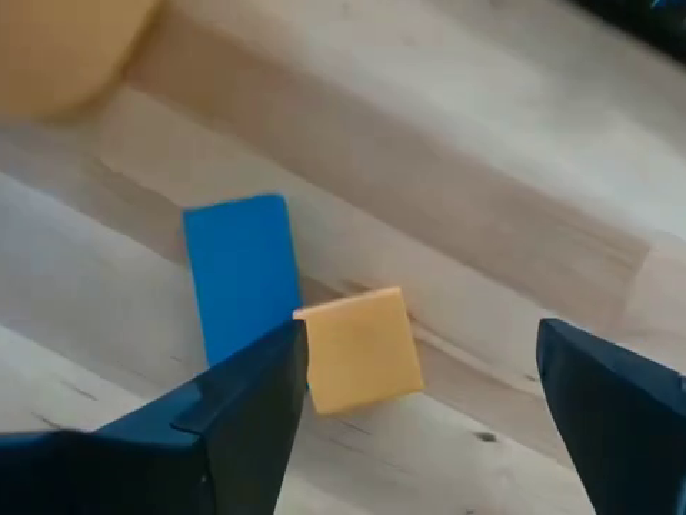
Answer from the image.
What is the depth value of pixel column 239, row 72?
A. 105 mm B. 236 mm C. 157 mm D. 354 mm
C
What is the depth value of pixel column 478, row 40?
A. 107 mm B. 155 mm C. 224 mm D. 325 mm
B
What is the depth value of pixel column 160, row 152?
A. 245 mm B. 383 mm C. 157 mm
C
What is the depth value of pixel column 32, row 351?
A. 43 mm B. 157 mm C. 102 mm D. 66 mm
B
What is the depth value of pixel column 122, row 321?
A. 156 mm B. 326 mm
A
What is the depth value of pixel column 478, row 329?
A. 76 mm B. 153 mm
B
